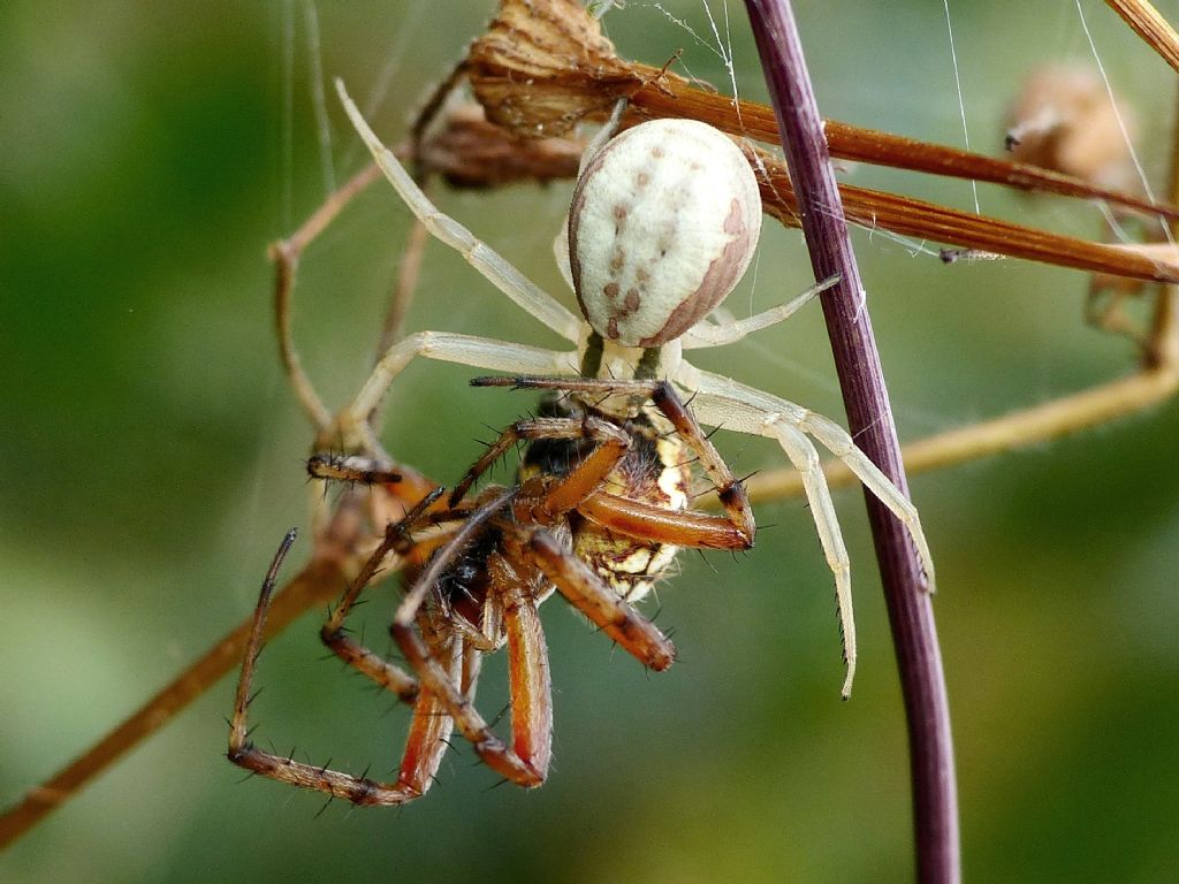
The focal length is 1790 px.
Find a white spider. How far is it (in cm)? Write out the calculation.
Position in the image: (647, 303)
Edges: (336, 86), (930, 557)
Size in the image = sqrt((930 - 336)^2 + (557 - 86)^2) = 758 px
Real size: about 1.9 cm
Depth = focal length * real size / size in the image = 1790 * 1.9 / 758 = 4.5 cm
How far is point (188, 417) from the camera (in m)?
0.07
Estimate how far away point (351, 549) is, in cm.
5.7
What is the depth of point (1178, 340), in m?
0.06
